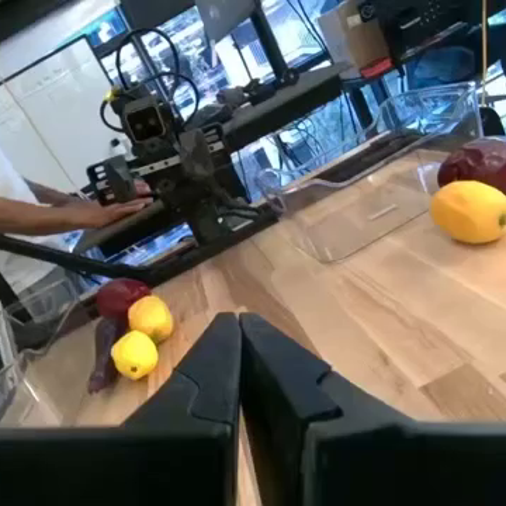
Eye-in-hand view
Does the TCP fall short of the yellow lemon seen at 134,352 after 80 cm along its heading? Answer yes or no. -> no
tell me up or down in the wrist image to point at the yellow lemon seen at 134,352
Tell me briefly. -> Direction: down.
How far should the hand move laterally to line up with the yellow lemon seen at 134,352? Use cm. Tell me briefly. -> From here, 8.7 cm to the left.
